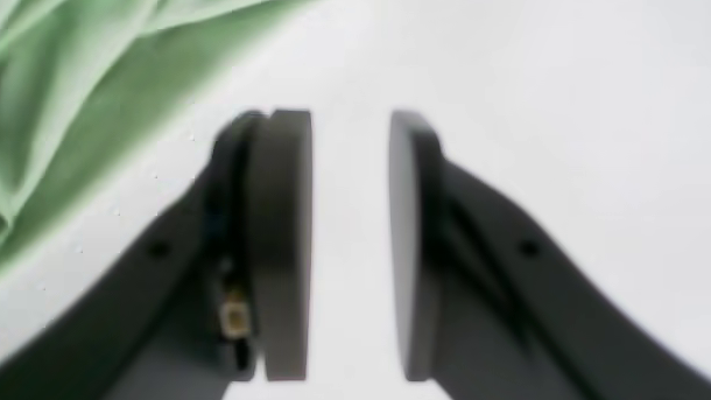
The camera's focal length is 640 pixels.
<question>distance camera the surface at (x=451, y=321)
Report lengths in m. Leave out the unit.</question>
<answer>0.091</answer>
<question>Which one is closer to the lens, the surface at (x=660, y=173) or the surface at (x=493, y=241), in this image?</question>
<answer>surface at (x=493, y=241)</answer>
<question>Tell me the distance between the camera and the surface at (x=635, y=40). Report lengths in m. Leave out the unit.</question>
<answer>0.205</answer>
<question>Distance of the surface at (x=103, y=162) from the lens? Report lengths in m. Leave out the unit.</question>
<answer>0.177</answer>
